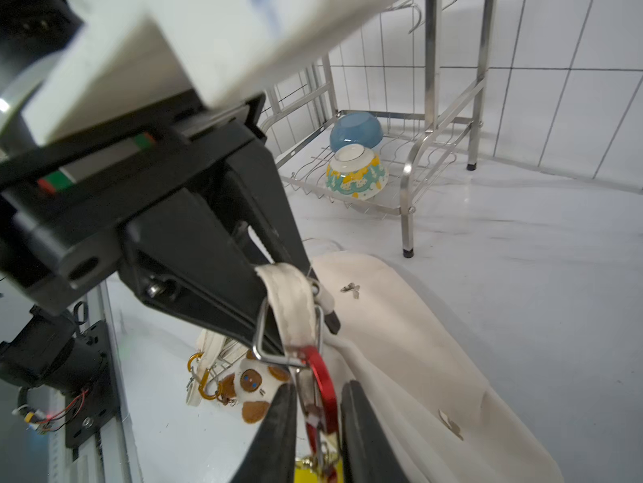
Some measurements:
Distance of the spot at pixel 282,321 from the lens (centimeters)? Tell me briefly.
Roughly 8.8 cm.

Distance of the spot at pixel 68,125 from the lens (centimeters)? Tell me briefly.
Roughly 6.4 cm.

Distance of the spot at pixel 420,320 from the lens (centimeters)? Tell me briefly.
Roughly 31.3 cm.

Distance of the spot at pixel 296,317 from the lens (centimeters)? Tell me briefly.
Roughly 9.0 cm.

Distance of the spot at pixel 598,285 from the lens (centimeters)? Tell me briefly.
Roughly 32.2 cm.

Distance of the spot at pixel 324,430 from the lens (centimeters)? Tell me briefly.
Roughly 8.2 cm.

